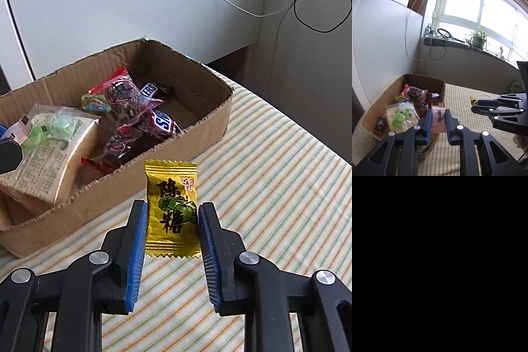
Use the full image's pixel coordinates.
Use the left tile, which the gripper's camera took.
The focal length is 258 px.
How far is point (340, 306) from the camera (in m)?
0.051
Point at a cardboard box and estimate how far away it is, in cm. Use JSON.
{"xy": [201, 127], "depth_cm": 22.4}
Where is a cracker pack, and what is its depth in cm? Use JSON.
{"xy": [52, 156], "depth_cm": 21.8}
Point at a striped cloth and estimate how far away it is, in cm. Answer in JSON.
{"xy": [293, 206], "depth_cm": 22.9}
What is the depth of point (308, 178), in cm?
24.8
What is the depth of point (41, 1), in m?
0.285
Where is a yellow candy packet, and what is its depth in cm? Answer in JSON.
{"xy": [172, 210], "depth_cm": 11.8}
